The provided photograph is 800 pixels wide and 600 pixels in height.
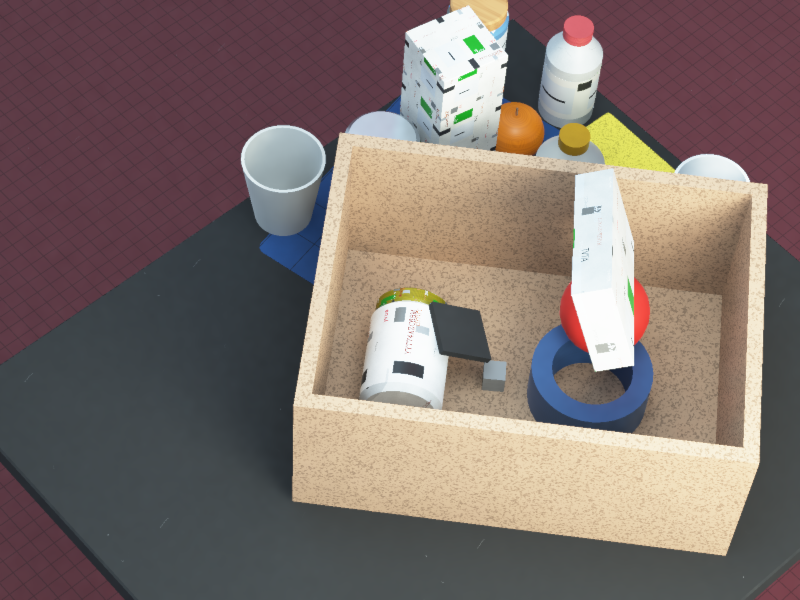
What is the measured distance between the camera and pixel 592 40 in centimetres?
220.9

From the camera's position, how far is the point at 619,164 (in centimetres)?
221.9

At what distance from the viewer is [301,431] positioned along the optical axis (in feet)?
6.29

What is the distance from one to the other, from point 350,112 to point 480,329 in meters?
1.07

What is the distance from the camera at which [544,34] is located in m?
3.19

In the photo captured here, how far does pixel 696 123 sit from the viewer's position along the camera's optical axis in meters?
3.11

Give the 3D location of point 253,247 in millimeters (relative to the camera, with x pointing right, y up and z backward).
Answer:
(-145, 52, -2182)

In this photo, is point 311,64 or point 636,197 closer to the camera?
point 636,197

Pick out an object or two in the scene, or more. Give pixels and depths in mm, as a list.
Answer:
- block (494, 376): 2082 mm
- tile (459, 332): 2051 mm

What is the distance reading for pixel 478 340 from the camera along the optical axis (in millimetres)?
2059

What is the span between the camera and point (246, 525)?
6.593ft

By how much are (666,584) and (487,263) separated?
1.237ft

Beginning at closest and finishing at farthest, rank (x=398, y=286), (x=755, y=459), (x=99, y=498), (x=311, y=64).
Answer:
(x=755, y=459), (x=99, y=498), (x=398, y=286), (x=311, y=64)

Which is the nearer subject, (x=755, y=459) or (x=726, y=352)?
(x=755, y=459)

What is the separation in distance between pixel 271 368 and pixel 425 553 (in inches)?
9.57

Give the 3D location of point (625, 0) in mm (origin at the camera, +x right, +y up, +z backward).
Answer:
(331, 439, -3229)

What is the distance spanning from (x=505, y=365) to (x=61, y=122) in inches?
45.82

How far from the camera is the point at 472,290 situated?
7.091 ft
